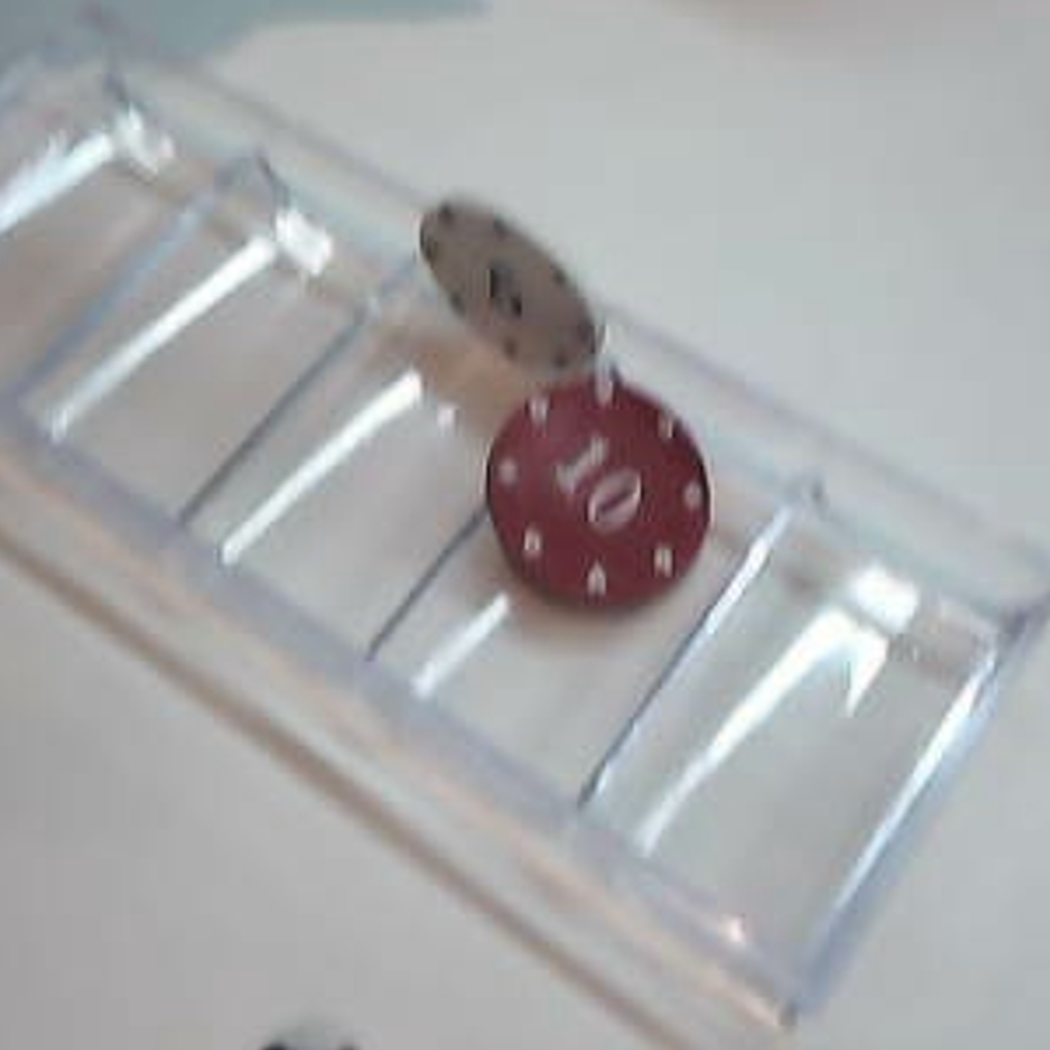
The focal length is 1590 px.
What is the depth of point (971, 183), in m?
0.31
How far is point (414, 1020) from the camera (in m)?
0.24
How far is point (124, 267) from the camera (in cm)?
30.9
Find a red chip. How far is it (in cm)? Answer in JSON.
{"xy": [596, 481], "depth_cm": 26.4}
